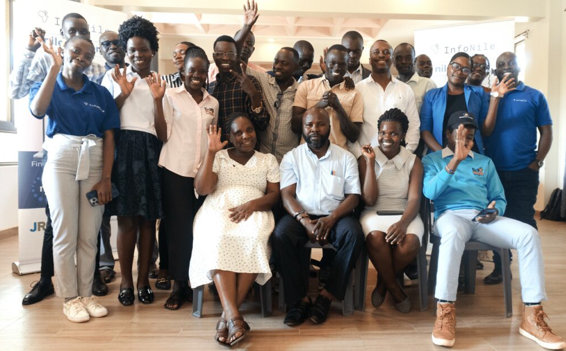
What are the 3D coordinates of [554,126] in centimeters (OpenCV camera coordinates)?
(417, -75, 658)

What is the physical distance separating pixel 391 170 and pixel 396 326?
98 cm

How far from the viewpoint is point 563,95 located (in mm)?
6417

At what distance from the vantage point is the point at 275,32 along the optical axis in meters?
9.76

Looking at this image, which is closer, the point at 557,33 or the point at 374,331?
the point at 374,331

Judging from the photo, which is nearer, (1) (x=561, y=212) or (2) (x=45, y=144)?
(2) (x=45, y=144)

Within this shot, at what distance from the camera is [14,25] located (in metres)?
3.74

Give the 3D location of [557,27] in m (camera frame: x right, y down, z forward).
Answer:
(4.11, -2.22, 6.41)

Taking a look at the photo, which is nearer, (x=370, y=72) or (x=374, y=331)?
(x=374, y=331)

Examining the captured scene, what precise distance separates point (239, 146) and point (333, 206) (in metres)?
0.72

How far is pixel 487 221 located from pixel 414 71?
67.8 inches

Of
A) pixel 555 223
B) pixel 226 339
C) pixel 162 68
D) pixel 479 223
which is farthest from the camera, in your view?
pixel 162 68

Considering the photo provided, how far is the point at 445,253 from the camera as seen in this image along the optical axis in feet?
8.04

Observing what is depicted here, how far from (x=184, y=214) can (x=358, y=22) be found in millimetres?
7211

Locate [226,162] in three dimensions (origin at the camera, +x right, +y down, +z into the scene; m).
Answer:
(-0.37, -0.08, 2.79)

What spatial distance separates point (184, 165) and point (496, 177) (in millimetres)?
2074

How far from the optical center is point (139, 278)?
9.57 ft

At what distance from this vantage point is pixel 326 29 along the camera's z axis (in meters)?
9.73

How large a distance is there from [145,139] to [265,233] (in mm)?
989

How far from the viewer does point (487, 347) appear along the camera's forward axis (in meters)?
2.23

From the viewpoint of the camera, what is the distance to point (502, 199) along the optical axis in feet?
9.29

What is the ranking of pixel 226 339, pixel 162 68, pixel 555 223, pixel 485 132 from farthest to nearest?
1. pixel 162 68
2. pixel 555 223
3. pixel 485 132
4. pixel 226 339

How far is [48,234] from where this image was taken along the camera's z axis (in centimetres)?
291
